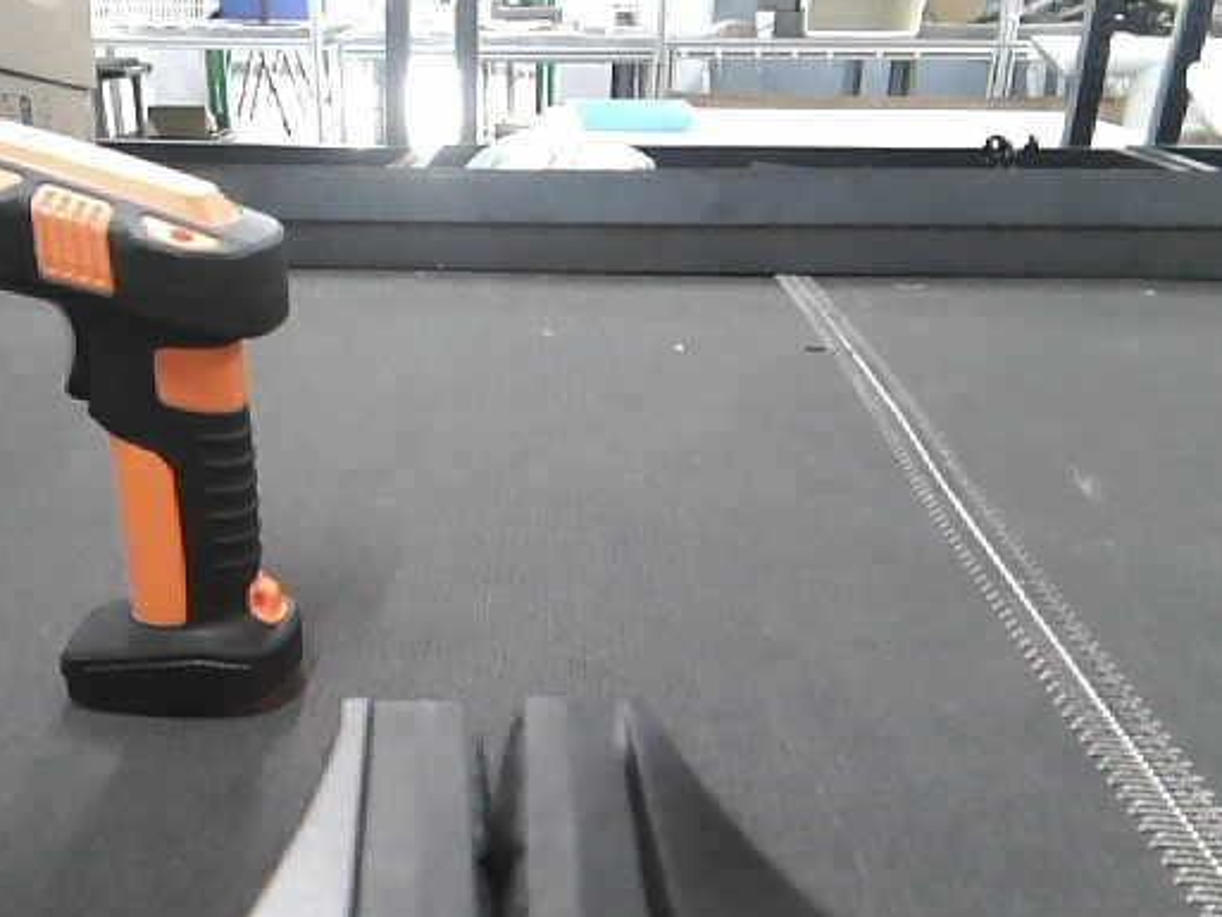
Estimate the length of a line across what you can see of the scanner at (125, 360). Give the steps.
Real size ≈ 18.0 cm
Edges: (80, 141), (198, 715)
Size in the image = √((198 − 80)² + (715 − 141)²) = 586 px
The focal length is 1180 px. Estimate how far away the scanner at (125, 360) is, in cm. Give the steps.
Distance from the camera = focal length × real size ÷ size in the image = 1180 × 18.0 ÷ 586 = 36.2 cm
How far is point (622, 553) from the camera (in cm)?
48.9
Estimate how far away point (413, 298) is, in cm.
88.3
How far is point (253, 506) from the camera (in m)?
0.380
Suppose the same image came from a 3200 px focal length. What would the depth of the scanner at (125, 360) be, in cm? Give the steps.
Distance from the camera = focal length × real size ÷ size in the image = 3200 × 18.0 ÷ 586 = 98.3 cm
